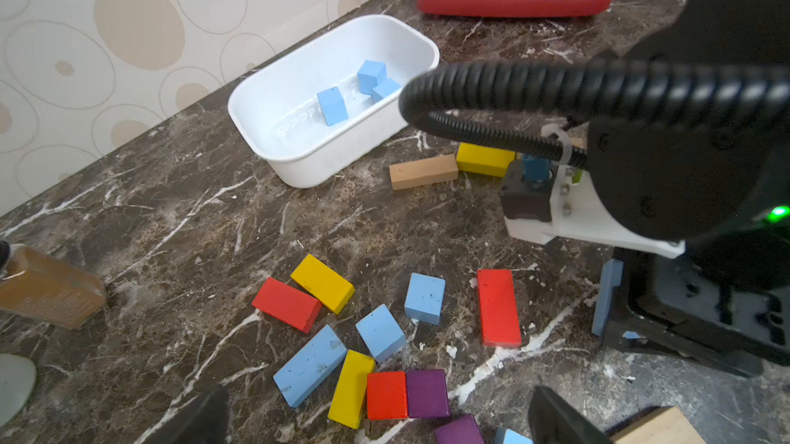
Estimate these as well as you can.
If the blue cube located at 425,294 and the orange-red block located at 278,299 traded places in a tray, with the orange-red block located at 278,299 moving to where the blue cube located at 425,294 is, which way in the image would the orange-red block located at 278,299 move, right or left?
right
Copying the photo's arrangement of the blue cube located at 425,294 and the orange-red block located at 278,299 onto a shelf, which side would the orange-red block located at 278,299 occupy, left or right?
left
